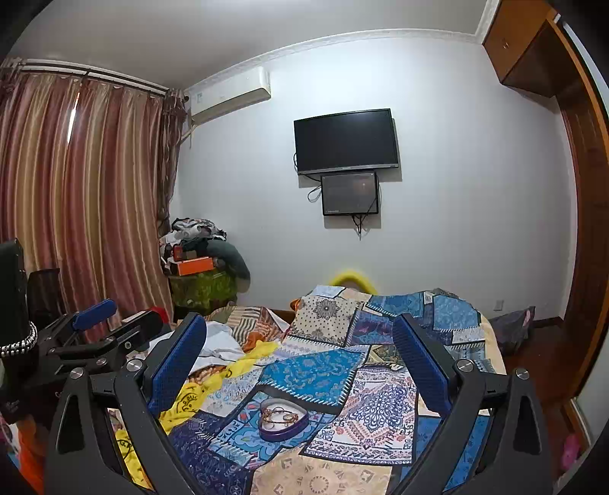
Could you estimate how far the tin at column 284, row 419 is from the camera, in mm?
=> 372 mm.
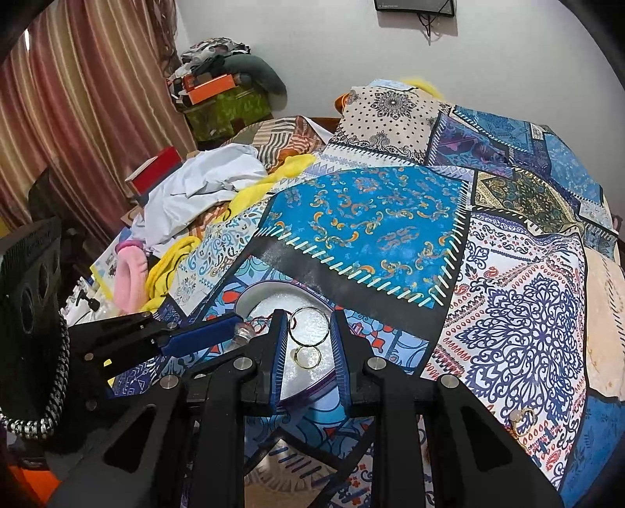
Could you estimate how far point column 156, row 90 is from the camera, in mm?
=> 1134 mm.
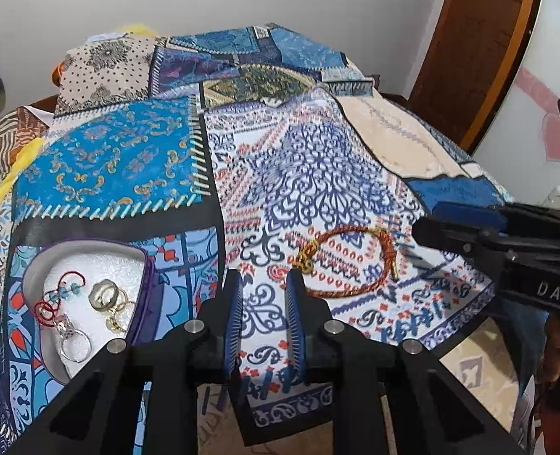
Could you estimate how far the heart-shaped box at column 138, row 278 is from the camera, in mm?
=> 136 mm.
